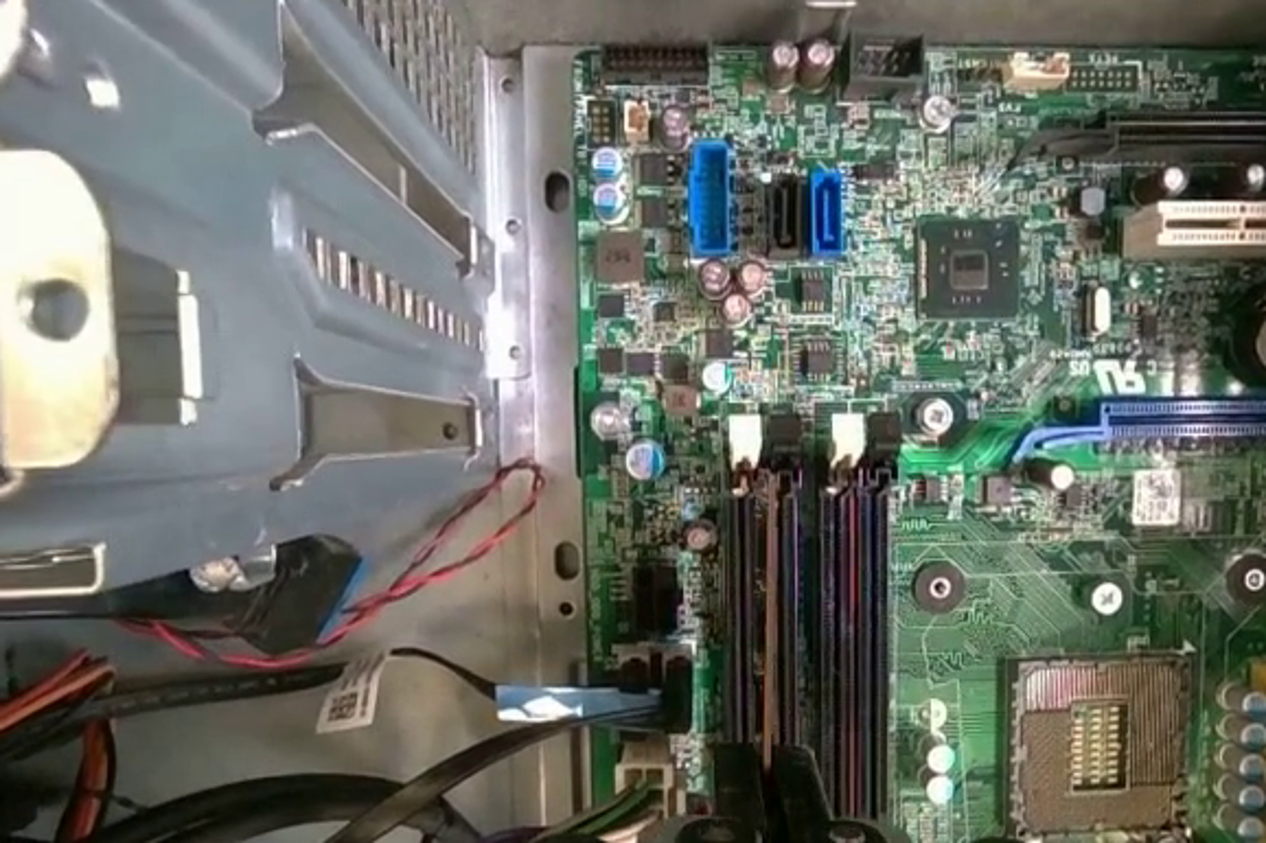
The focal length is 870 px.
Input: Tell me the width of the empty CPU socket in the real world.
Output: 4.1 centimetres.
